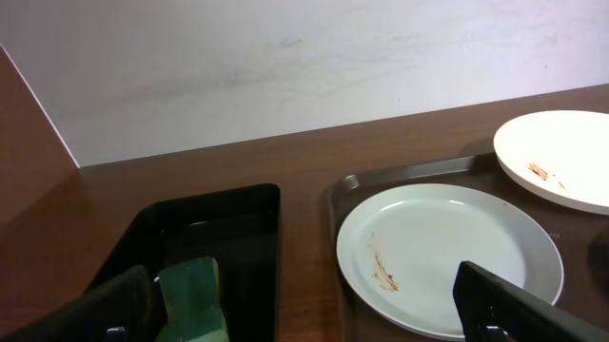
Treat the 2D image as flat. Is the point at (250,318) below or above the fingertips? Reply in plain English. The point at (250,318) appears below the fingertips in the 2D image.
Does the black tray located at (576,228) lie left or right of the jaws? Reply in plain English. For alignment with the black tray located at (576,228), the direction of travel is right.
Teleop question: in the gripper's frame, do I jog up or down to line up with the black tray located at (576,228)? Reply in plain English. In the gripper's frame, the vertical direction toward the black tray located at (576,228) is down.
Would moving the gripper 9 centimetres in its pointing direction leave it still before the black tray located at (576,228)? Yes
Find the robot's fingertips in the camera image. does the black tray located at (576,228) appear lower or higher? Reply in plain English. In the camera image, the black tray located at (576,228) appears higher than the robot's fingertips.
